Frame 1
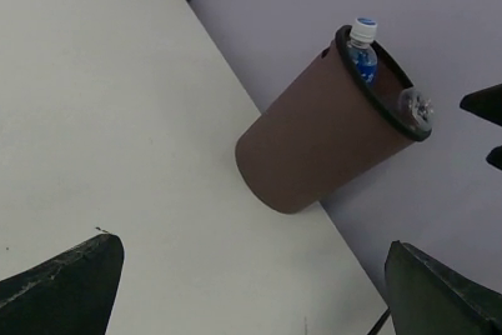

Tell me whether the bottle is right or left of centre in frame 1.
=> Right.
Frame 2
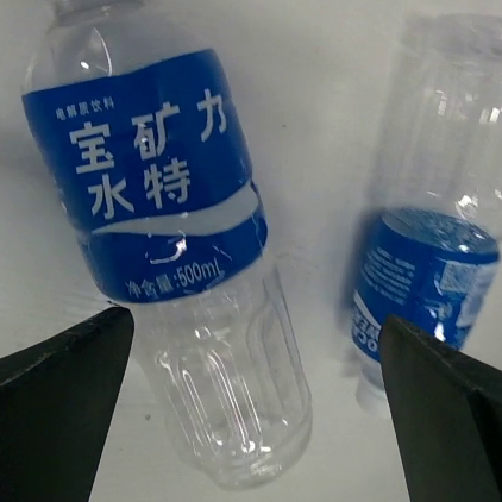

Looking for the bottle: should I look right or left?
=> Left.
